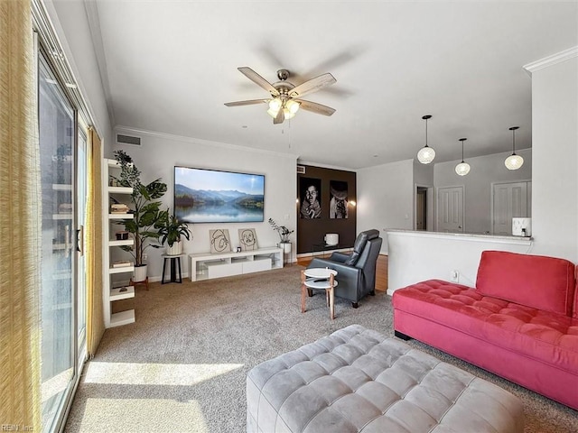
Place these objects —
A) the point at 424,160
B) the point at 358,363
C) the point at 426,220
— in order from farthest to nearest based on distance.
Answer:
the point at 426,220
the point at 424,160
the point at 358,363

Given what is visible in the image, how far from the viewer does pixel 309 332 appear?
8.50 feet

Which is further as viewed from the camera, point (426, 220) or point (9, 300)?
point (426, 220)

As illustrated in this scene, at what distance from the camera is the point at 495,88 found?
290 centimetres

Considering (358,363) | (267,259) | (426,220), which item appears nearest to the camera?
(358,363)

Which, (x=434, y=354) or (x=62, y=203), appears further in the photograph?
(x=434, y=354)

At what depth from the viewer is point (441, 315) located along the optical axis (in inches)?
82.0

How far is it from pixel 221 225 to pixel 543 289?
475 centimetres

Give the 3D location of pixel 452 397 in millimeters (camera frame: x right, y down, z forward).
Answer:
(750, 828, 1125)

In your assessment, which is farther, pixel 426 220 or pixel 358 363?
pixel 426 220

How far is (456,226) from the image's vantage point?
6816mm

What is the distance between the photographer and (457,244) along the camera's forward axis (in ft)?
9.78

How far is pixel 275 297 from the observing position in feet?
12.0

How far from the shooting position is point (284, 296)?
3707 mm

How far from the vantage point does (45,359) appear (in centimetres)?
134

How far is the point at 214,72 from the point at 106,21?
3.04 ft

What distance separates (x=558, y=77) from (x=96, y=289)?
4748 mm

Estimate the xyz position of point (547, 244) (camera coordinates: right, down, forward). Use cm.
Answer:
(247, 26, 234)

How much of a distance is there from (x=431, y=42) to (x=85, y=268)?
368 cm

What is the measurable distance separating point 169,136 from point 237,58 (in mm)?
2865

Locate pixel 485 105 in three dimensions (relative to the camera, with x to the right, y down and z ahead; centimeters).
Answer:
(267, -151, 334)

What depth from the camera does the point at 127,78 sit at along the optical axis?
9.00 feet

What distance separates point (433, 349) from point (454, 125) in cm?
362
